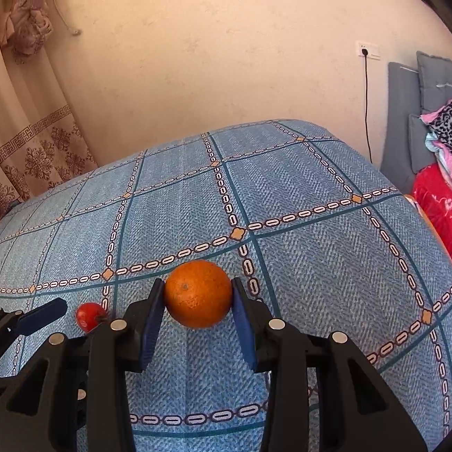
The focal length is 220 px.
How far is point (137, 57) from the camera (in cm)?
66.7
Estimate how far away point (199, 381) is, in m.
0.107
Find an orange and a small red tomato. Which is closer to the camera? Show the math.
Orange: pixel (198, 289), depth ≈ 10.1 cm
Small red tomato: pixel (90, 313), depth ≈ 14.1 cm
Compare the depths: 10.1 < 14.1
Answer: orange
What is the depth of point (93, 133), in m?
0.891
